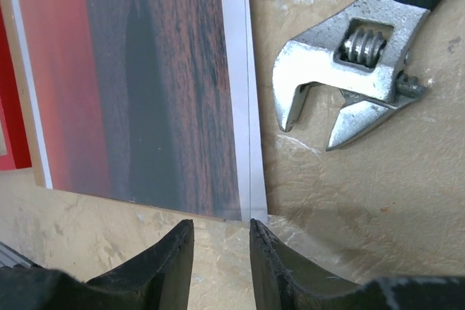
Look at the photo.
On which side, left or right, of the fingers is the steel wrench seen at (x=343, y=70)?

Relative to the gripper, the steel wrench seen at (x=343, y=70) is on the right.

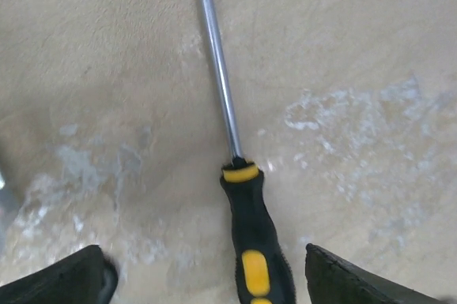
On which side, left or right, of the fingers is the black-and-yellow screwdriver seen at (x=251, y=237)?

Relative to the gripper, the black-and-yellow screwdriver seen at (x=251, y=237) is on the right.

